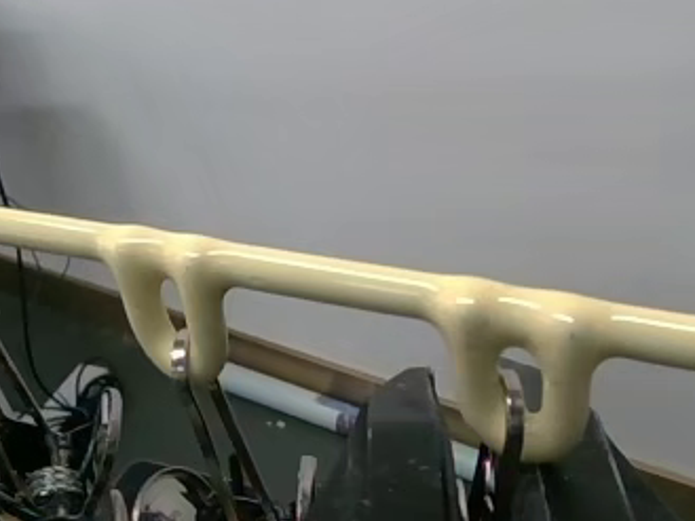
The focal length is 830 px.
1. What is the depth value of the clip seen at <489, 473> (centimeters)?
7.9cm
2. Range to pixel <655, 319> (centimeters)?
6.9cm
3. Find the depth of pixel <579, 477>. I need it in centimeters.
7.3cm
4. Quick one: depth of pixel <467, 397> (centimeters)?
7.8cm
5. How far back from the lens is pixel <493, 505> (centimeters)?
7.7cm
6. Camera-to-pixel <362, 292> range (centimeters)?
8.0cm
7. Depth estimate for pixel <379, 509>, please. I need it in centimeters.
6.9cm
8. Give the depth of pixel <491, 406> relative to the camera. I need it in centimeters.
7.7cm
